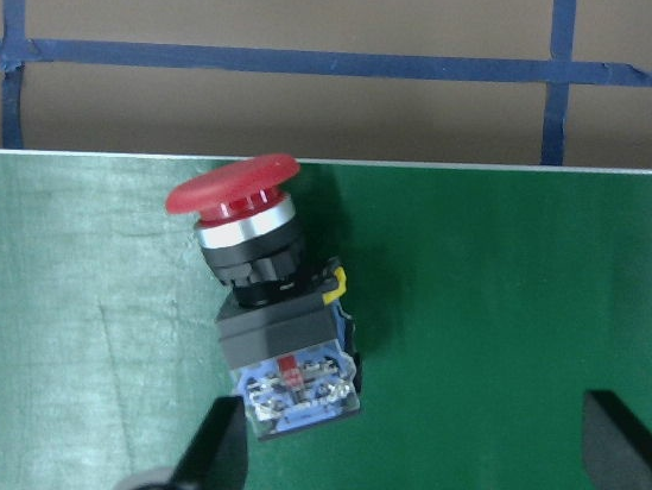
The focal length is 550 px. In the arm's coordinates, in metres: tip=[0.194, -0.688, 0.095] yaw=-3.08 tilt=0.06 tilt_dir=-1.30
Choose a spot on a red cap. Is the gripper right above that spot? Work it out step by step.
Red cap: pixel (239, 189)
Spot straight below the gripper: (407, 378)
Error right in the image ≈ -0.047 m
Error up in the image ≈ 0.064 m
Image right, in the arm's axes = (cos(yaw), sin(yaw)) = (cos(-3.08), sin(-3.08)) = (-0.998, -0.062)
Image up, in the arm's axes = (-sin(yaw), cos(yaw)) = (0.062, -0.998)
Move = error right × image right + error up × image up = -0.047 × (-0.998, -0.062) + 0.064 × (0.062, -0.998) = (0.051, -0.061) m
New position = tip + move = (0.194, -0.688) + (0.051, -0.061) = (0.245, -0.749) m
Length of the move = √(0.051² + (-0.061)²) = 0.080 m
Lined up (within 0.02 m)? 0.080 ≥ 0.02, so no
